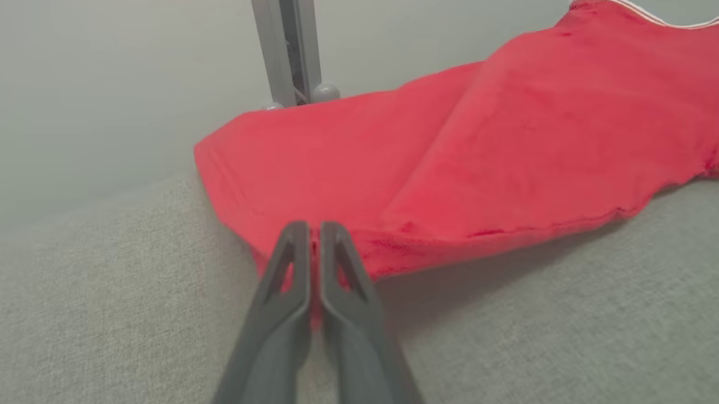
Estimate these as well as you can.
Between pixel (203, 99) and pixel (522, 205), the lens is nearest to pixel (522, 205).
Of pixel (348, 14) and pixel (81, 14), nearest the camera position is pixel (81, 14).
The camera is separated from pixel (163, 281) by 8.4 inches.
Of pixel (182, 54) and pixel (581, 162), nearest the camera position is pixel (581, 162).
